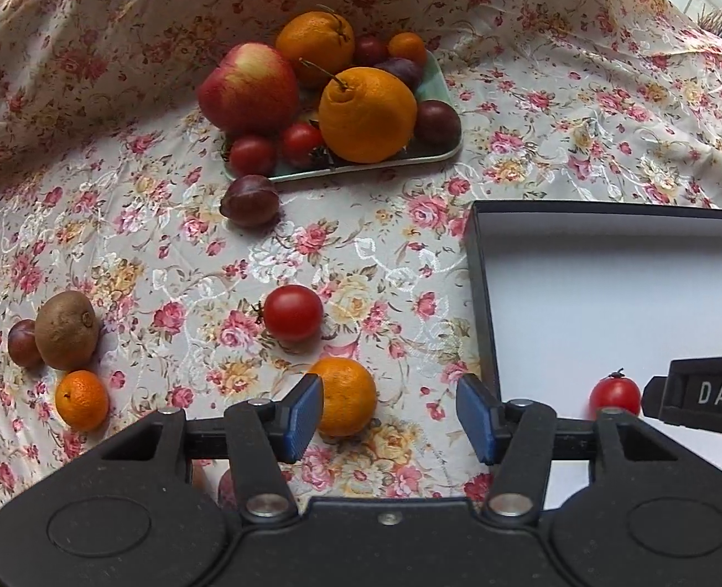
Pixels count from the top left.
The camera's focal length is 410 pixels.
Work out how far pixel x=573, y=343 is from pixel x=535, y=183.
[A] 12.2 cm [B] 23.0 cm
A
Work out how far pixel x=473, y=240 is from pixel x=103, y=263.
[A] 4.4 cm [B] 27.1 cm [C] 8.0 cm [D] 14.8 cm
B
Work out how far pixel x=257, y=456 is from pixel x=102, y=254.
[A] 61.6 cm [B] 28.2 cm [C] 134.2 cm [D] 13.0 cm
B
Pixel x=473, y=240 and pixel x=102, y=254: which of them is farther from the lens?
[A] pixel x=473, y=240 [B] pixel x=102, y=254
B
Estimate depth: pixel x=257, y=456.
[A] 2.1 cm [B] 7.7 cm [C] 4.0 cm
B
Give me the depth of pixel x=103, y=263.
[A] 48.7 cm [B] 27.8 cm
B
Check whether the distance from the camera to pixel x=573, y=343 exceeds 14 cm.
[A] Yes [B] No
A
